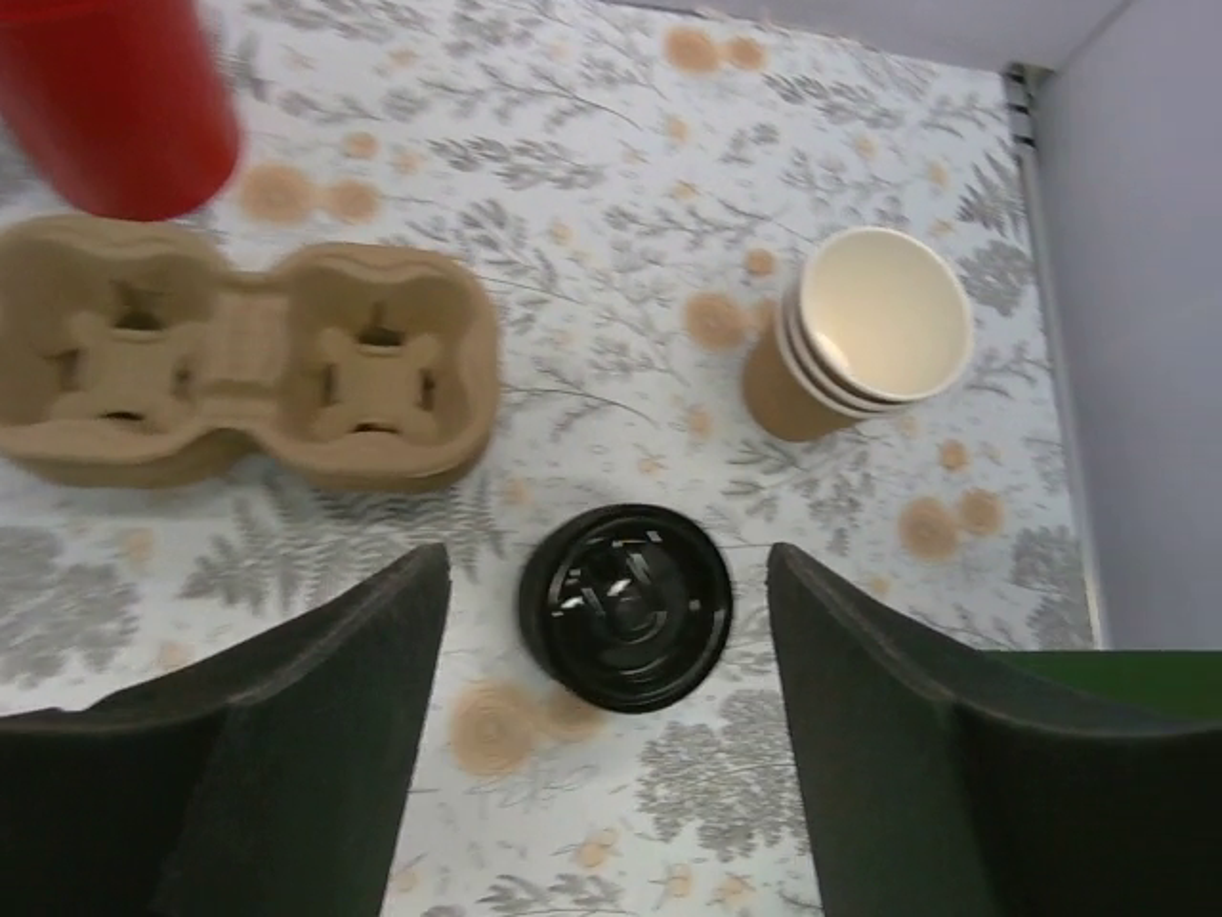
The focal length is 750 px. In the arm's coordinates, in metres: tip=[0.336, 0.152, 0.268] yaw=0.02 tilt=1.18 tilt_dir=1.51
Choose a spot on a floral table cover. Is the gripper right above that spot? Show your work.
Floral table cover: at (634, 170)
Where the gripper would land: (524, 637)
Error right in the image ≈ 0.061 m
Error up in the image ≈ 0.294 m
Image right, in the arm's axes = (cos(yaw), sin(yaw)) = (cos(0.02), sin(0.02)) = (1.000, 0.020)
Image up, in the arm's axes = (-sin(yaw), cos(yaw)) = (-0.020, 1.000)
Move = error right · image right + error up · image up = 0.061 · (1.000, 0.020) + 0.294 · (-0.020, 1.000) = (0.055, 0.295) m
New position = tip + move = (0.336, 0.152) + (0.055, 0.295) = (0.391, 0.447) m
Length of the move = √(0.055² + 0.295²) = 0.300 m
Lined up (within 0.02 m)? 0.300 ≥ 0.02, so no
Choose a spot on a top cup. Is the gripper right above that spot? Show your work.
Top cup: at (884, 310)
Where the gripper would land: (524, 637)
Error right in the image ≈ 0.160 m
Error up in the image ≈ 0.152 m
Image right, in the arm's axes = (cos(yaw), sin(yaw)) = (cos(0.02), sin(0.02)) = (1.000, 0.020)
Image up, in the arm's axes = (-sin(yaw), cos(yaw)) = (-0.020, 1.000)
Move = error right · image right + error up · image up = 0.160 · (1.000, 0.020) + 0.152 · (-0.020, 1.000) = (0.157, 0.155) m
New position = tip + move = (0.336, 0.152) + (0.157, 0.155) = (0.493, 0.307) m
Length of the move = √(0.157² + 0.155²) = 0.221 m
Lined up (within 0.02 m)? 0.221 ≥ 0.02, so no
